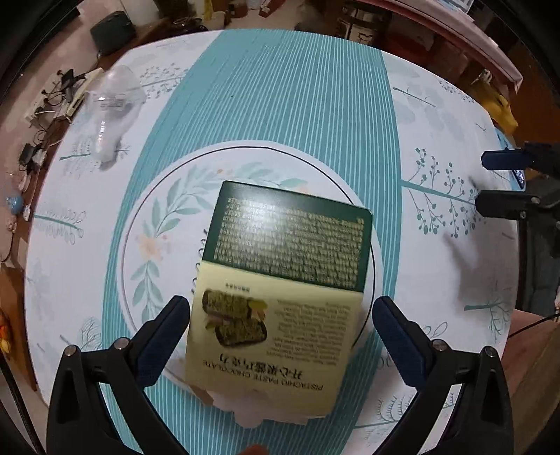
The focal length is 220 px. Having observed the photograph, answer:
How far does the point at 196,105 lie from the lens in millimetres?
166

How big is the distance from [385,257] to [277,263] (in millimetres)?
84

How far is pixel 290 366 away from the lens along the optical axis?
0.101m

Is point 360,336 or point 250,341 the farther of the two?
point 360,336

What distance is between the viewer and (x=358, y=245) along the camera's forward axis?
4.46 inches

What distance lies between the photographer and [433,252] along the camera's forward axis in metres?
0.142

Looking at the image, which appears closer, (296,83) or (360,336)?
(360,336)

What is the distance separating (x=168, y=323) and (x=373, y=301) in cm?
12.8

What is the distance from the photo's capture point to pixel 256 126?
16.0 cm

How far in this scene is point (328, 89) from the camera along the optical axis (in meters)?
0.169

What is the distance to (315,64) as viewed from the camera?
0.177 m

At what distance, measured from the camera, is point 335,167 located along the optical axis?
153mm

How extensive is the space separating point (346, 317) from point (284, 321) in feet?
0.109

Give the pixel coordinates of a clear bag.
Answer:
[112, 112]

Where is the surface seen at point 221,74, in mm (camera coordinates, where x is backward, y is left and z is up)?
(-174, 62, 171)

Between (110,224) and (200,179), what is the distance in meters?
0.093

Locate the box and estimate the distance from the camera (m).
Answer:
(284, 280), 0.108 m

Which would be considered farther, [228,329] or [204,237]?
[204,237]

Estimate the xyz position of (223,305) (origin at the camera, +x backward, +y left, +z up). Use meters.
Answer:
(-0.105, 0.029, -0.036)
